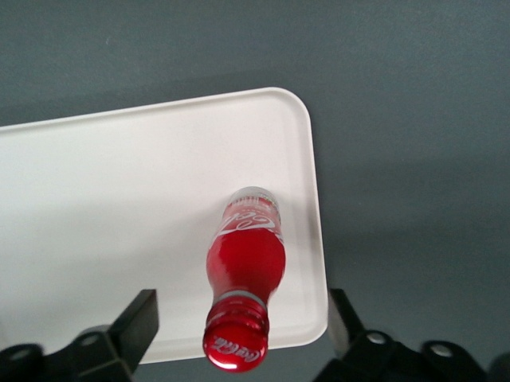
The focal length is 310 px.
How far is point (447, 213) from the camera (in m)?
0.311
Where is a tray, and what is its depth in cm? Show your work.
Position in the image: (114, 196)
Endpoints: (142, 106), (167, 360)
Span in pixels = sqrt((167 - 142)^2 + (360 - 106)^2) = 255 px
Physical span: about 27.0 cm
Depth = focal length * physical span / span in pixels = 310 * 27.0 / 255 = 32.8 cm
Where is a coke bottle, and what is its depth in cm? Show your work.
Position in the image: (247, 252)
Endpoints: (207, 271), (277, 286)
Span in pixels = sqrt((277 - 207)^2 + (286 - 271)^2) = 72 px
Physical span: about 4.3 cm
Depth = focal length * physical span / span in pixels = 310 * 4.3 / 72 = 18.5 cm
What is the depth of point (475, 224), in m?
0.314
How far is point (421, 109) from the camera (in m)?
0.289
